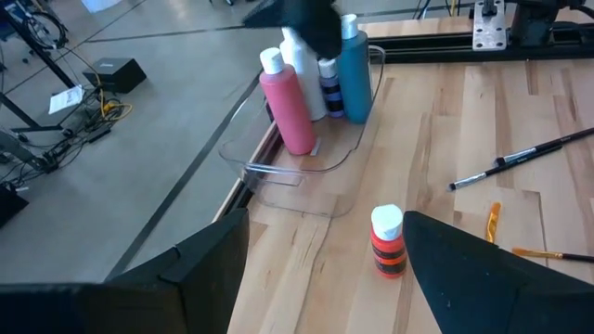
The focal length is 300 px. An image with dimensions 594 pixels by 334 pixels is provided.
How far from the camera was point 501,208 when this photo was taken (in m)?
0.34

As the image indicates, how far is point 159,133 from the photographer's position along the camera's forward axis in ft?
7.45

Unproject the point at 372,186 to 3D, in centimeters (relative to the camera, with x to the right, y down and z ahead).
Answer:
(10.0, 2.2, 41.2)

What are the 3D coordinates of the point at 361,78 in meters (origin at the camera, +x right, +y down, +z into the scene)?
(0.090, -0.133, 0.437)

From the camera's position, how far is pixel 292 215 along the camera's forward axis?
1.353 ft

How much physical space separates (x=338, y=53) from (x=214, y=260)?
25.6 cm

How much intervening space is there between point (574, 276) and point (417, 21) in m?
0.57

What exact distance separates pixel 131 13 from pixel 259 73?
3.58 meters

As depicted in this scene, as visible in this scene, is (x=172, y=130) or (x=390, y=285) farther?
(x=172, y=130)

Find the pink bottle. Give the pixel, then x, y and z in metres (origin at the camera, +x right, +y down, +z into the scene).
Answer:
(287,105), at (-0.017, -0.089, 0.414)

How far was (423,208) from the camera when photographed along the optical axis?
370 millimetres

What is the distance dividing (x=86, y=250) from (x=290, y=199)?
5.736ft

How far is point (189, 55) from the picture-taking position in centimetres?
311.3

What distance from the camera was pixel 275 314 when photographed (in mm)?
331

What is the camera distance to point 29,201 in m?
2.09

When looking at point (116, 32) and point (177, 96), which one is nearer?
point (177, 96)

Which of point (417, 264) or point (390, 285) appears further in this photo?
point (390, 285)

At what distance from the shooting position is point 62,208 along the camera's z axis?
1960 millimetres

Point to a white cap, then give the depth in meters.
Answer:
(387,220), 0.262 meters
